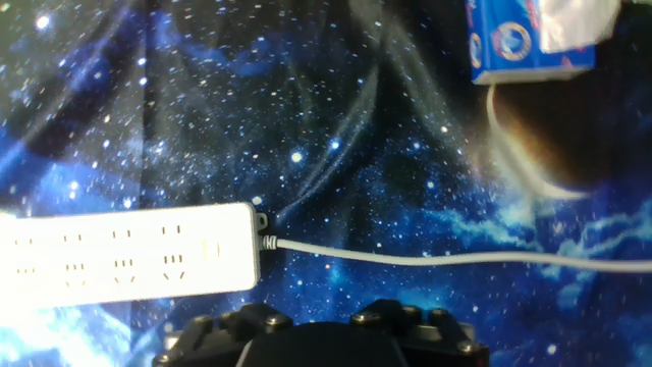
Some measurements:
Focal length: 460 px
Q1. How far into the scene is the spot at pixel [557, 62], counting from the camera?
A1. 38.5 cm

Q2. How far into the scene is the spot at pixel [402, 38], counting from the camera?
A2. 42.2 cm

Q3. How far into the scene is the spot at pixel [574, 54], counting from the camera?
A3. 38.3 cm

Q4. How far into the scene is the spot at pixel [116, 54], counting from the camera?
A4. 41.8 cm

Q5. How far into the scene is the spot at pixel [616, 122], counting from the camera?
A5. 42.5 cm

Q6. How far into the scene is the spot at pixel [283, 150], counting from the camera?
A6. 42.2 cm

